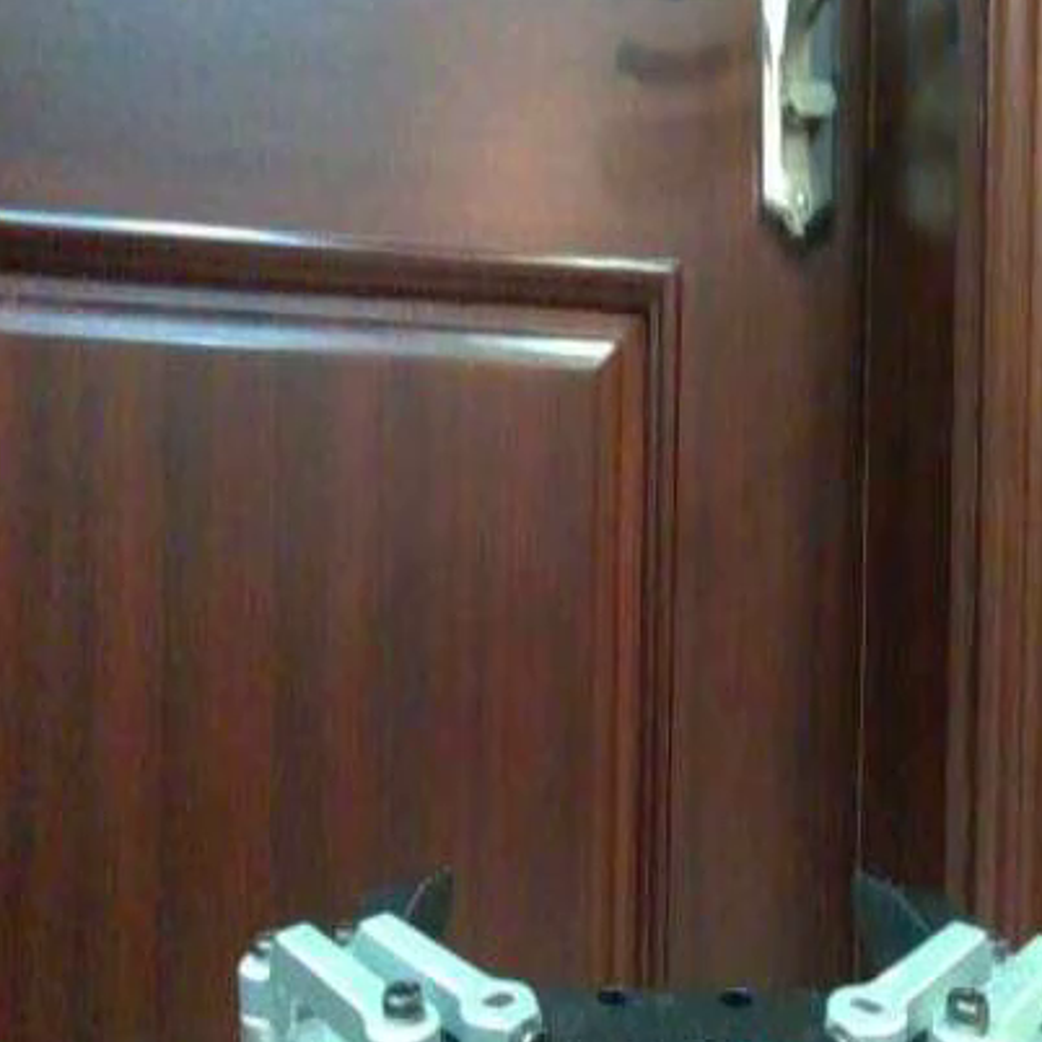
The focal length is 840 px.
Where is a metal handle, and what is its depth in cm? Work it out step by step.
Location: (794, 143)
Opposite edges: (764, 109), (834, 110)
Apparent span = sqrt((834 - 764)**2 + (110 - 109)**2) = 70 px
Actual span ~ 4.0 cm
Distance from the camera = focal length * actual span / apparent span = 840 * 4.0 / 70 = 48.0 cm
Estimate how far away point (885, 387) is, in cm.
48.4
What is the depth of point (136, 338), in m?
0.455
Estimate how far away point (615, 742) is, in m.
0.499
